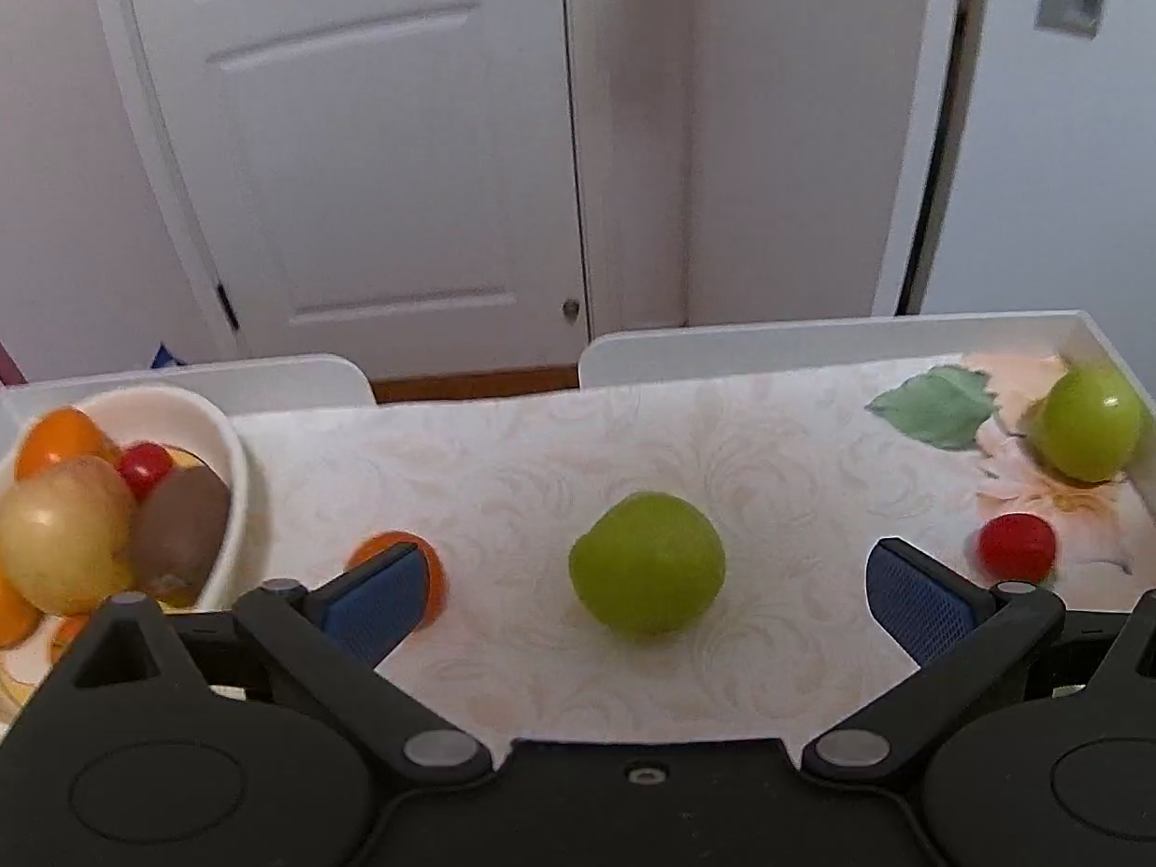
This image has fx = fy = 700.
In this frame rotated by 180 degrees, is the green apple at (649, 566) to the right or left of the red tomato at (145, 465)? left
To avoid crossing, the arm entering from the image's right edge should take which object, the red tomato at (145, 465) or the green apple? the green apple
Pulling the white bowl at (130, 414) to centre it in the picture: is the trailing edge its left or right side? left
